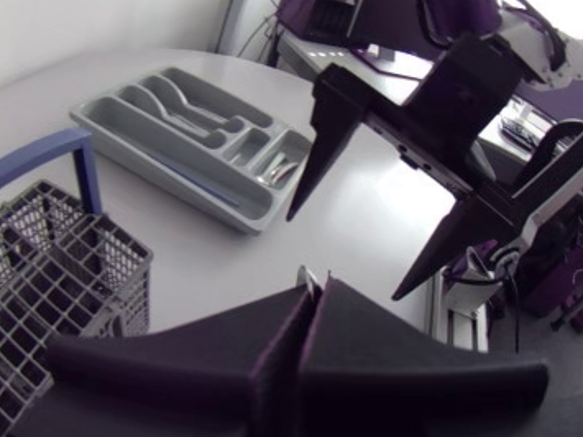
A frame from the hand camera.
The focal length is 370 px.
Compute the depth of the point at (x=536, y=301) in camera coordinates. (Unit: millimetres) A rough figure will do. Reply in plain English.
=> 1611 millimeters, roughly.
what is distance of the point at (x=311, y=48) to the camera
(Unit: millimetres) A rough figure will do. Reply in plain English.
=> 1287 millimeters or so.
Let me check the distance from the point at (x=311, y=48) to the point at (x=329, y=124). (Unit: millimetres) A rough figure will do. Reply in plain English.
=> Roughly 1199 millimeters.
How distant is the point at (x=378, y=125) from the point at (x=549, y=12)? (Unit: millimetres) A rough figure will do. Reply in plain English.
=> About 2489 millimeters apart.
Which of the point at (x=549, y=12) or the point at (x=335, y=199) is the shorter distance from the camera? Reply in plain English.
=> Looks like the point at (x=335, y=199).
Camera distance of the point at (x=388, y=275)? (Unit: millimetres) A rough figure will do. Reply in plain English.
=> Depth: 537 millimeters.
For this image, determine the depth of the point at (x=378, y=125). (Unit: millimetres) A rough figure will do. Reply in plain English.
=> About 228 millimeters.
